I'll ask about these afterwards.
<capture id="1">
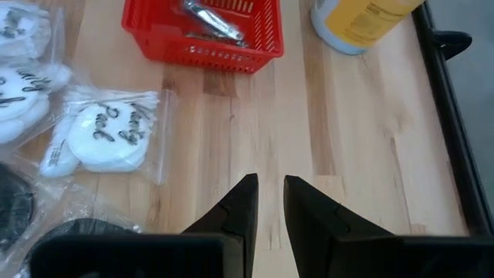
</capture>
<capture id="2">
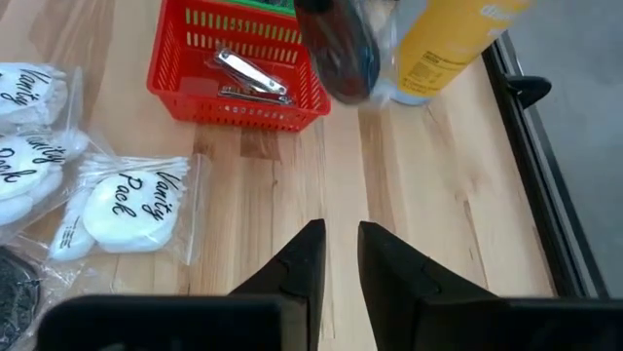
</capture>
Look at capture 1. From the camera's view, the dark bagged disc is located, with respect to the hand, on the left.
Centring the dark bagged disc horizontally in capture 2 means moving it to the right.
